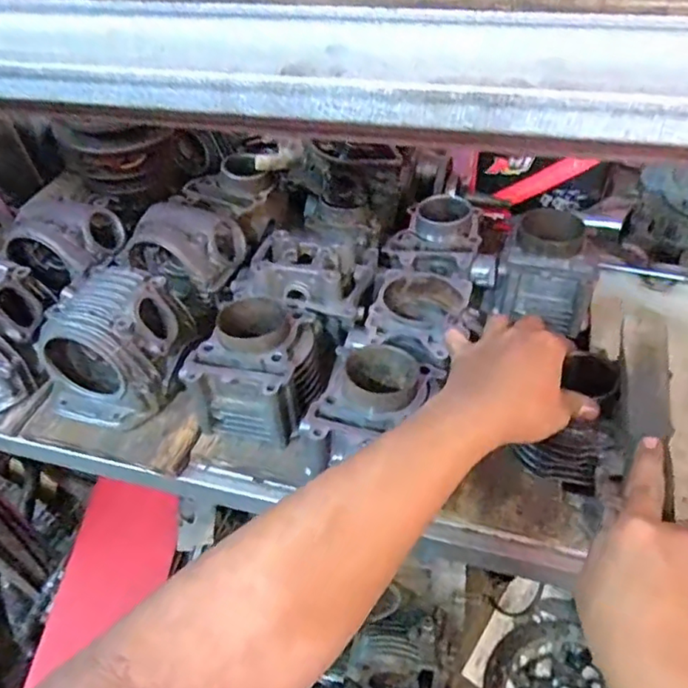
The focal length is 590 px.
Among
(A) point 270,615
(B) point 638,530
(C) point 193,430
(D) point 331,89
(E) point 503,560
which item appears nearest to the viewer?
(D) point 331,89

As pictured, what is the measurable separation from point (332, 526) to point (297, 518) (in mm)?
20

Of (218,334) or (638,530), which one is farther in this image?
(218,334)

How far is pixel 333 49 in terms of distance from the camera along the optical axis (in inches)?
8.85

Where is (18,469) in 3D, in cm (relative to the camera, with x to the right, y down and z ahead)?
(-56.9, 21.9, 102.4)

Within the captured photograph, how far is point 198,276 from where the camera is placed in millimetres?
623

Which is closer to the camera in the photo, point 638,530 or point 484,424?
point 638,530

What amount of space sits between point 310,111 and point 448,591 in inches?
29.50

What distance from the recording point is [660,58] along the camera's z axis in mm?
197

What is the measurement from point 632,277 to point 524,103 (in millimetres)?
562

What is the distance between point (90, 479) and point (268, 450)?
2.416 ft

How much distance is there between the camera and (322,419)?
477 millimetres

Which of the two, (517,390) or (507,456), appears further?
(507,456)

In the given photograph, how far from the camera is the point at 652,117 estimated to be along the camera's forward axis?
0.198 metres

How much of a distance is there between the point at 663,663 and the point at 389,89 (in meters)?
0.304

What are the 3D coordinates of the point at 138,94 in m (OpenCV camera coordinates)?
(-0.084, -0.102, 0.240)

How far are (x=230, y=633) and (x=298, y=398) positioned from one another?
0.905 feet

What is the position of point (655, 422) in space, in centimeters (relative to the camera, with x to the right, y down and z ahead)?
(21.5, 5.4, 40.5)

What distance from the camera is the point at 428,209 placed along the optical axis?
2.269 ft

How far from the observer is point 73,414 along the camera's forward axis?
56.0 centimetres

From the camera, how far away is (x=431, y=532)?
0.499 m

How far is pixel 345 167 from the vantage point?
643 millimetres

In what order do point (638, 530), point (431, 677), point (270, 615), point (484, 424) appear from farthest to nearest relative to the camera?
point (431, 677)
point (484, 424)
point (638, 530)
point (270, 615)
